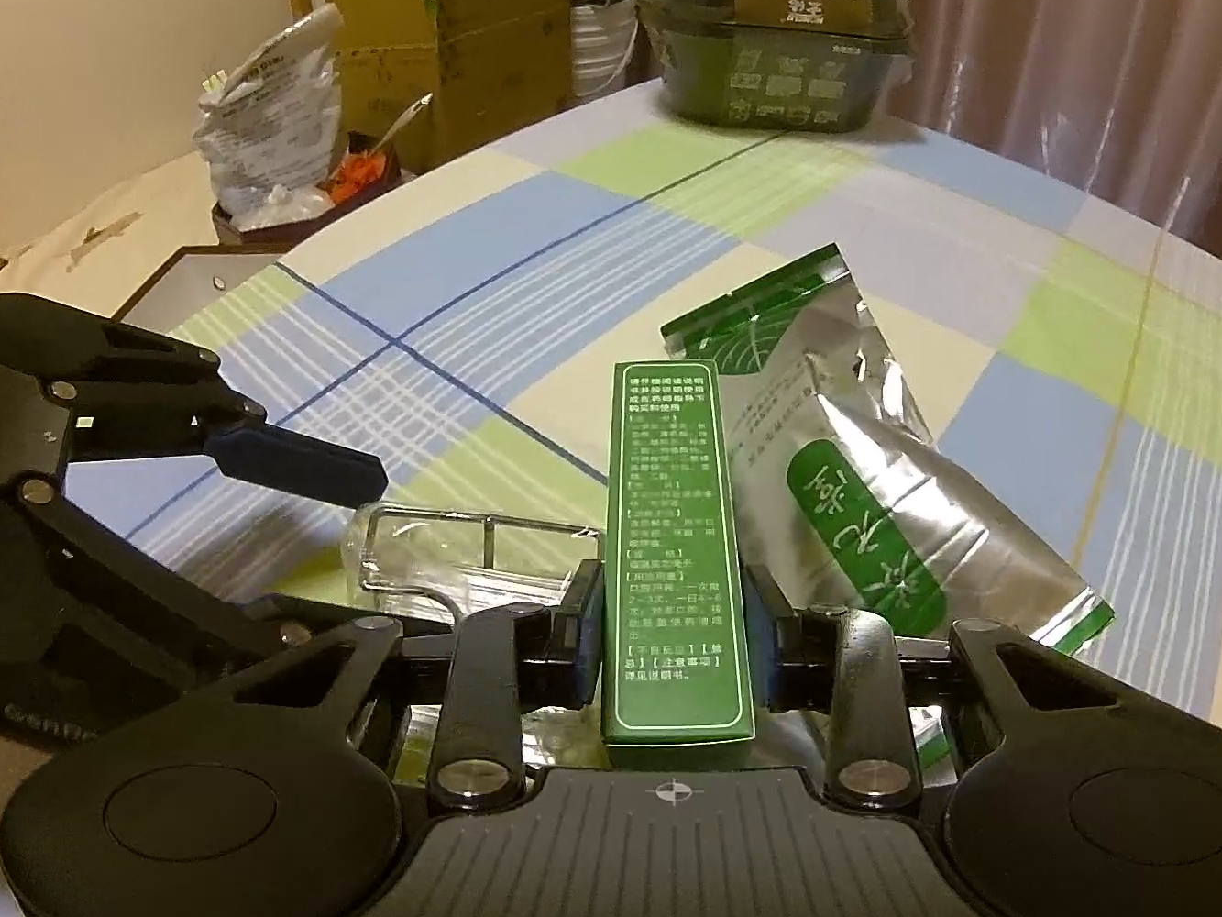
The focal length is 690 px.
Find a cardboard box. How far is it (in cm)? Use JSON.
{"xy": [483, 32], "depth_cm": 97.9}
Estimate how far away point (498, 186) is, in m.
0.406
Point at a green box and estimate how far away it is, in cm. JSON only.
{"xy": [677, 678], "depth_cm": 12.0}
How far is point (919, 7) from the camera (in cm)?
112.7
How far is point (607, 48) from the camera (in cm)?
130.7
